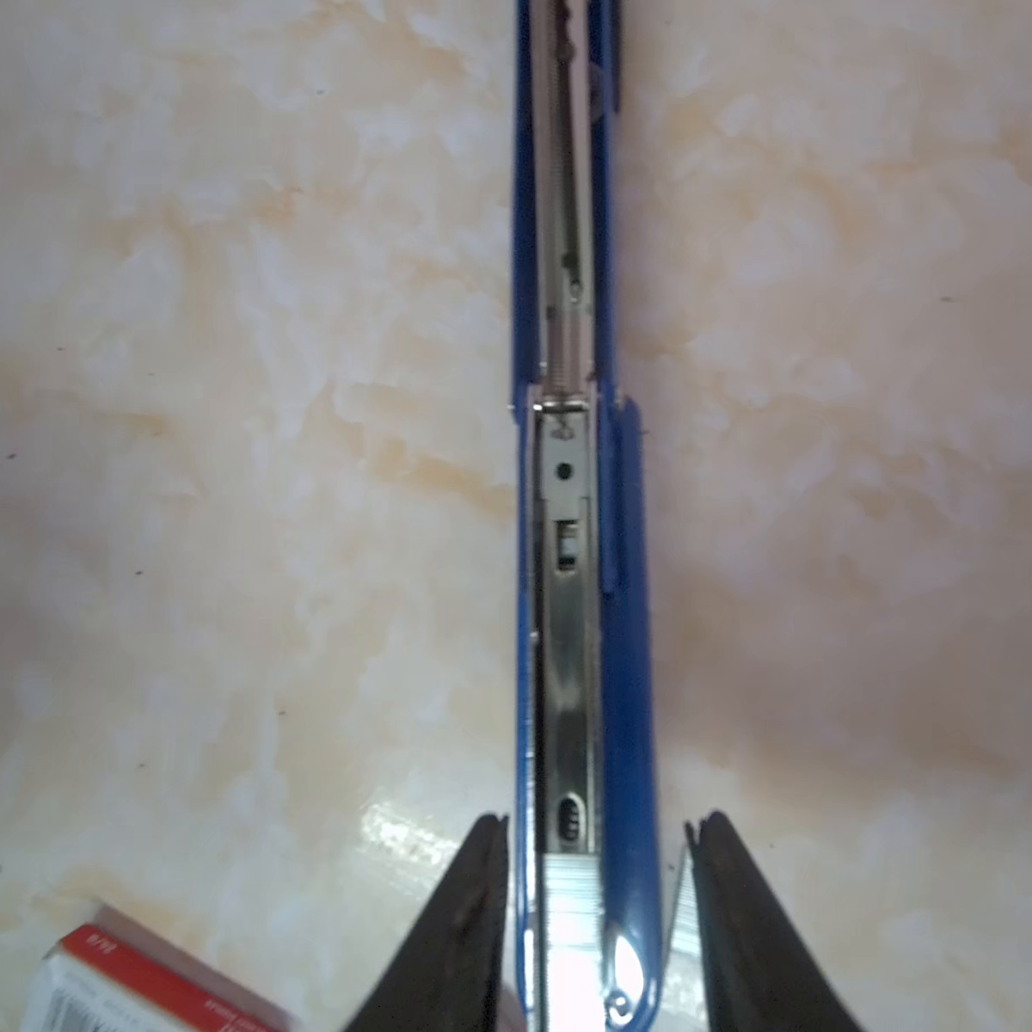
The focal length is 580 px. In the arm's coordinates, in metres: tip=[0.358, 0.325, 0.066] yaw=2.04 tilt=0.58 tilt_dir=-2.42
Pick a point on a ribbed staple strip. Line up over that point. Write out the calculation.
Ribbed staple strip: at (568, 892)
Where the gripper would land: (612, 784)
Error right in the picture ≈ -0.009 m
Error up in the picture ≈ -0.019 m
Picture right, in the arm's axes = (cos(yaw), sin(yaw)) = (cos(2.04), sin(2.04)) = (-0.452, 0.892)
Picture up, in the arm's axes = (-sin(yaw), cos(yaw)) = (-0.892, -0.452)
Move = error right * picture right + error up * picture up = -0.009 * (-0.452, 0.892) + (-0.019) * (-0.892, -0.452) = (0.021, 0.001) m
Target = tip + move = (0.358, 0.325) + (0.021, 0.001) = (0.379, 0.326) m
Distance to move = sqrt(0.021^2 + 0.001^2) = 0.021 m
Already lined up (within 0.02 m)? 0.021 >= 0.02, so no
